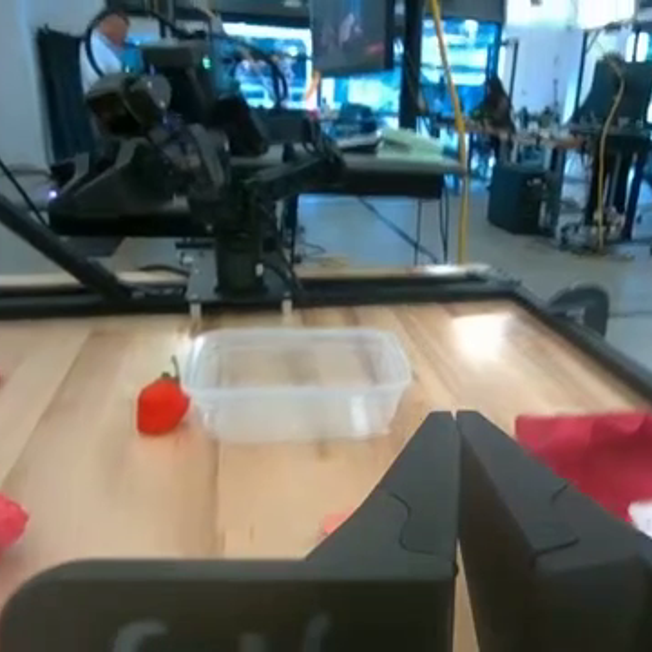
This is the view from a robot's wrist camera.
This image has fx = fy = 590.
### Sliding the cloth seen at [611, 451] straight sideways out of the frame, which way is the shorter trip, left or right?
right

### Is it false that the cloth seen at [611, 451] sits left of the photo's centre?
yes

